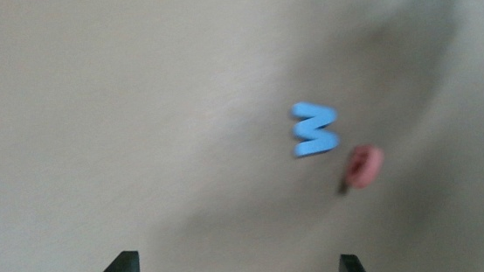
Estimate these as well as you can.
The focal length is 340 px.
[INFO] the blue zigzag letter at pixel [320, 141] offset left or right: 2.1 inches right
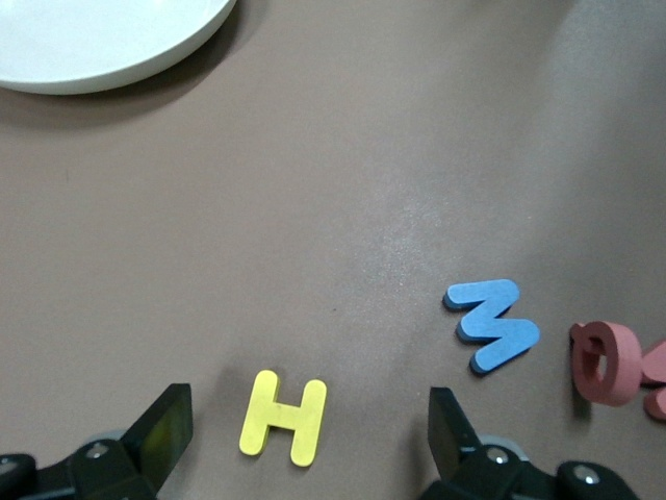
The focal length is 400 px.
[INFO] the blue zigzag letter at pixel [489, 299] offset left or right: 3.0 inches right
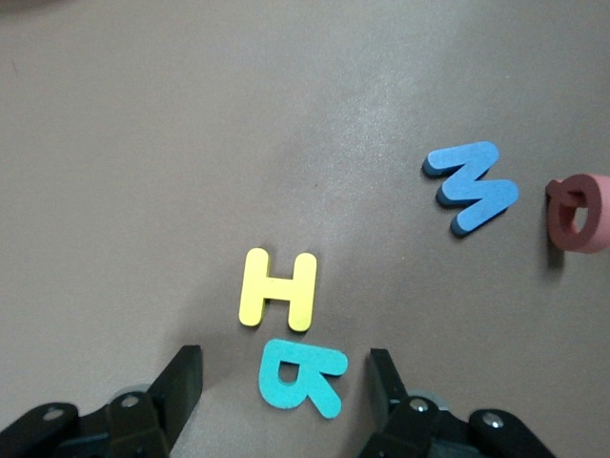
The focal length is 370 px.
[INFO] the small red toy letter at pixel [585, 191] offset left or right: 4.6 inches right
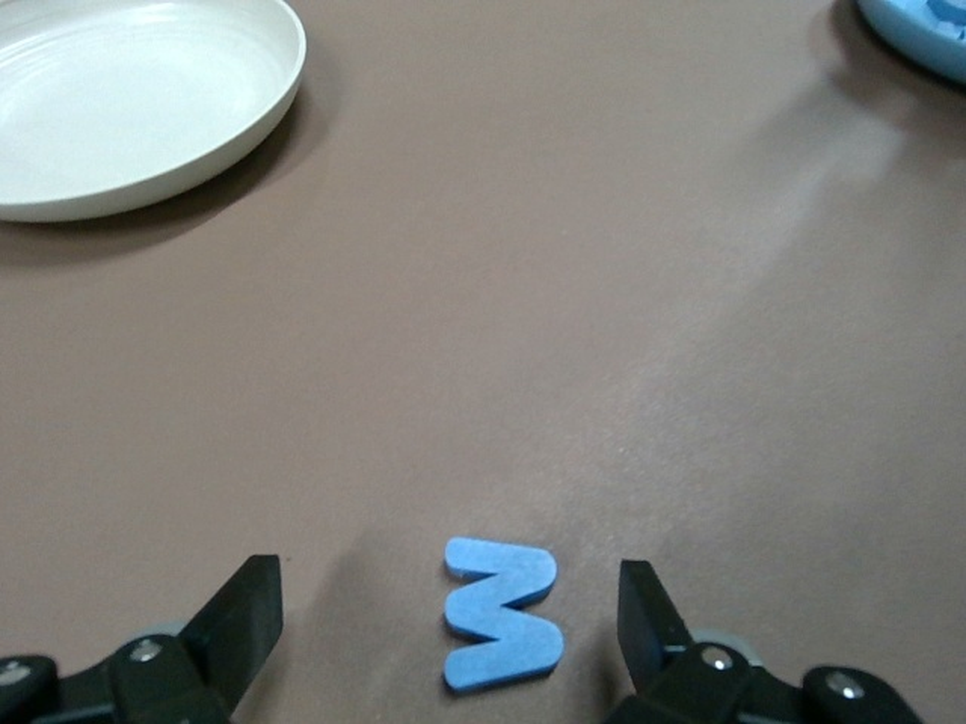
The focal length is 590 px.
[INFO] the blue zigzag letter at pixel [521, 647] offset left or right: 0.7 inches right
